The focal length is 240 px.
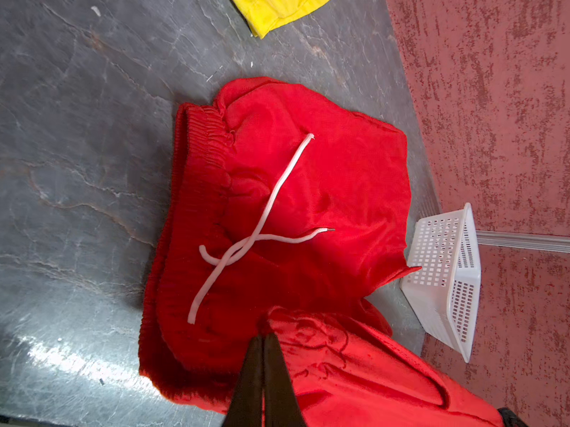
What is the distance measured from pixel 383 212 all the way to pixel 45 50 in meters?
0.466

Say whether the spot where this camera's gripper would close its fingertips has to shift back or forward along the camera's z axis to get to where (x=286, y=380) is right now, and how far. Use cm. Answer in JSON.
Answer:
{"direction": "back", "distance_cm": 2.3}

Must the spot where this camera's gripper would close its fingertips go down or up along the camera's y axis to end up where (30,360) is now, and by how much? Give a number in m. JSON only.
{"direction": "down", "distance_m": 0.034}

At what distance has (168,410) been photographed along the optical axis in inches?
7.80

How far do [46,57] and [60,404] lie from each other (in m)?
0.207

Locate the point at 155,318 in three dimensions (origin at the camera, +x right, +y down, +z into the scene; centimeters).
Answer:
(-9.0, 6.8, 16.0)

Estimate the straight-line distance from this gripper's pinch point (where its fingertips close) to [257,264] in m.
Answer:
0.146

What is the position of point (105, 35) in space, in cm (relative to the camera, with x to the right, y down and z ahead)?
(-12.5, -11.6, 15.5)

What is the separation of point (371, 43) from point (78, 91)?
0.471 meters

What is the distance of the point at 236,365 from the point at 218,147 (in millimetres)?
156

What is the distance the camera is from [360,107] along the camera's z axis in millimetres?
428

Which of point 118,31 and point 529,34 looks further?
point 529,34

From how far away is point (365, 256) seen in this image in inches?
16.62

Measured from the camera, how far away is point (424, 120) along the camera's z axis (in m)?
0.672

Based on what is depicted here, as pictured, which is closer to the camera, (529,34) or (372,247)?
(372,247)

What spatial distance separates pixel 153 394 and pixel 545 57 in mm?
767

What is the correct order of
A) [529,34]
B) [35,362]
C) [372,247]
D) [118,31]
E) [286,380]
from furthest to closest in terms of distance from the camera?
[529,34], [372,247], [118,31], [35,362], [286,380]

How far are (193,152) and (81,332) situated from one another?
143 millimetres

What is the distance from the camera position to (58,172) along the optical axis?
14.0 cm

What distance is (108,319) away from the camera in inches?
6.43

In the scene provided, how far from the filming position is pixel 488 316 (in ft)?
2.560

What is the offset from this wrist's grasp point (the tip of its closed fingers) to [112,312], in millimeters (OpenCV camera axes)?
(-117, 17, 71)

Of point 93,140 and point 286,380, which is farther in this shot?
point 93,140

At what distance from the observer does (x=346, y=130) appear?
366 millimetres

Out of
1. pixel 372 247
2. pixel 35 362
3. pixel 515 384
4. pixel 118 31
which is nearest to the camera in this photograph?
pixel 35 362

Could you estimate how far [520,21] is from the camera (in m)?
0.460

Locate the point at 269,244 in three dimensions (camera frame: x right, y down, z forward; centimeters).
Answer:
(-1.8, 3.1, 26.2)
